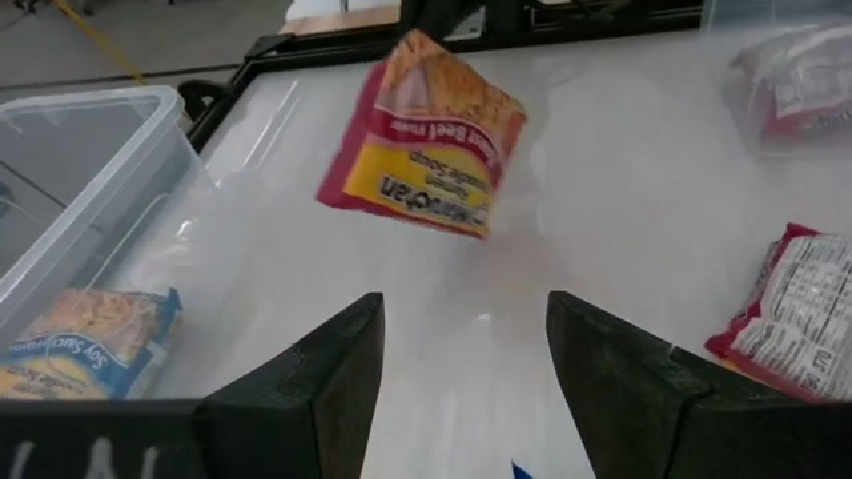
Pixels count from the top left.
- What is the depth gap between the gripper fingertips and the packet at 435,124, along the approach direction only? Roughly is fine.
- Along where the gripper points, the separation between its tips and the packet at 435,124 is 18 cm.
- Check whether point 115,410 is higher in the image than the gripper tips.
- No.
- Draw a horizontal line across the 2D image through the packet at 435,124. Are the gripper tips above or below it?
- The gripper tips appear below the packet at 435,124 in the 2D image.
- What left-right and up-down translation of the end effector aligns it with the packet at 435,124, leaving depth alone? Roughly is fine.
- In its own frame, the gripper should go toward the packet at 435,124 by 1 cm left and 3 cm up.
